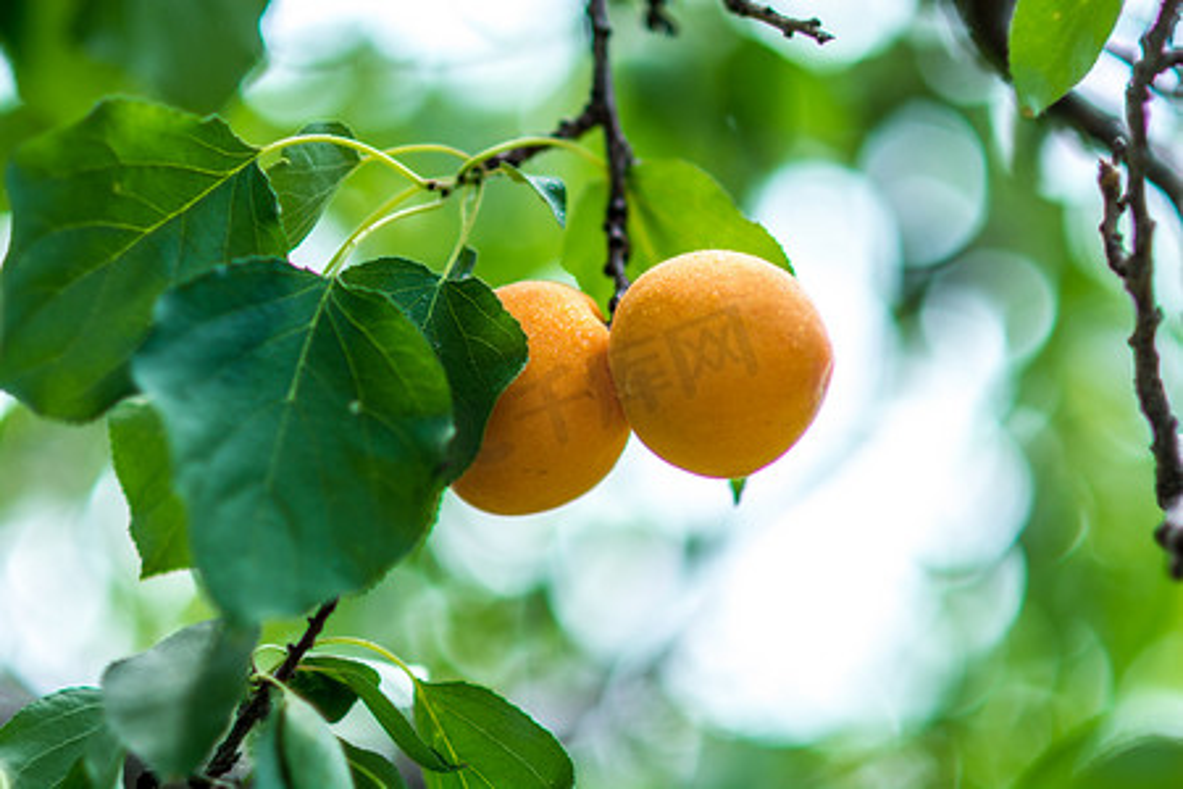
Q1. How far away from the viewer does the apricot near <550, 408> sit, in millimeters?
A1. 384mm.

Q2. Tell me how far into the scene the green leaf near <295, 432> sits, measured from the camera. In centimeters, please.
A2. 33.4cm.

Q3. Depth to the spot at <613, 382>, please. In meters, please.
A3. 0.392m.

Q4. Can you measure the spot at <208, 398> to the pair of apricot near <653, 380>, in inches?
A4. 3.7in.

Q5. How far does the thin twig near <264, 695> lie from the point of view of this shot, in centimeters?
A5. 37.2cm.

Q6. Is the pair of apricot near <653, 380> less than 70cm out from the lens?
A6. Yes.

